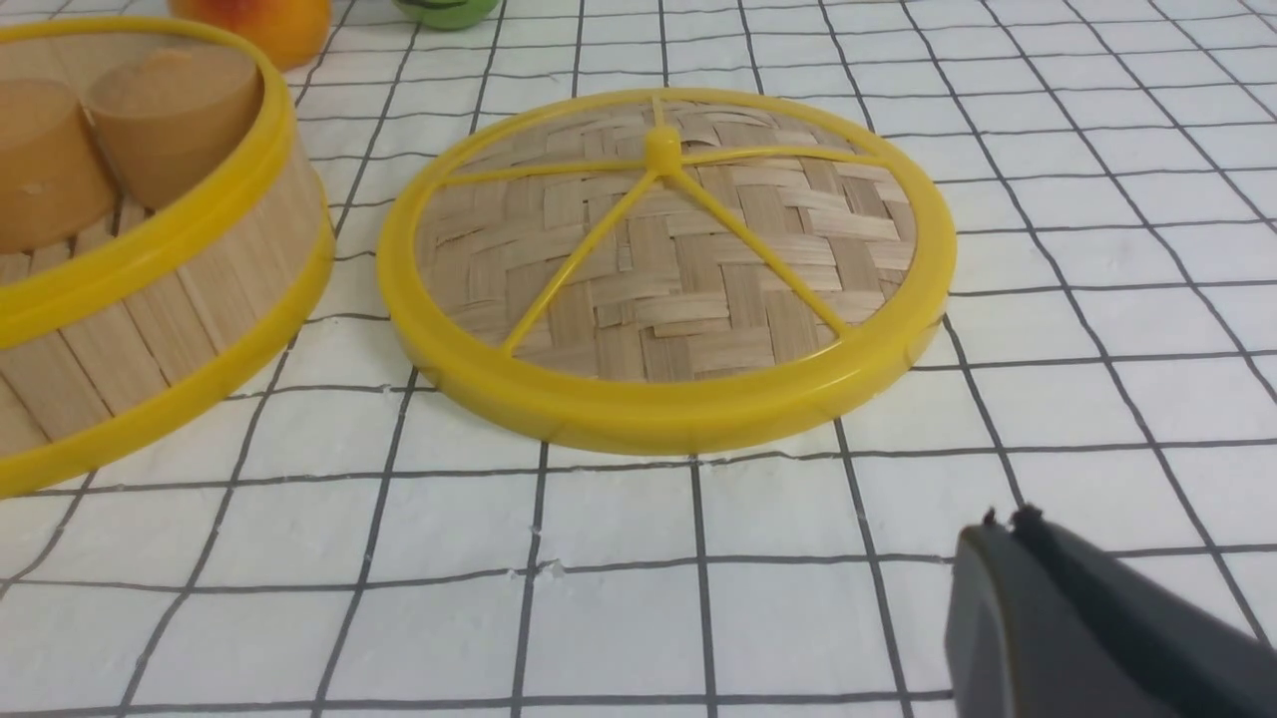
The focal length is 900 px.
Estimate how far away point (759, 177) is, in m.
0.348
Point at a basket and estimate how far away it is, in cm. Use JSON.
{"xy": [151, 330], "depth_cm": 29.0}
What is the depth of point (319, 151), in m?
0.447
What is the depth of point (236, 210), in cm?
30.3
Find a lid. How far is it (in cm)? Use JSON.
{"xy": [663, 263], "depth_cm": 31.5}
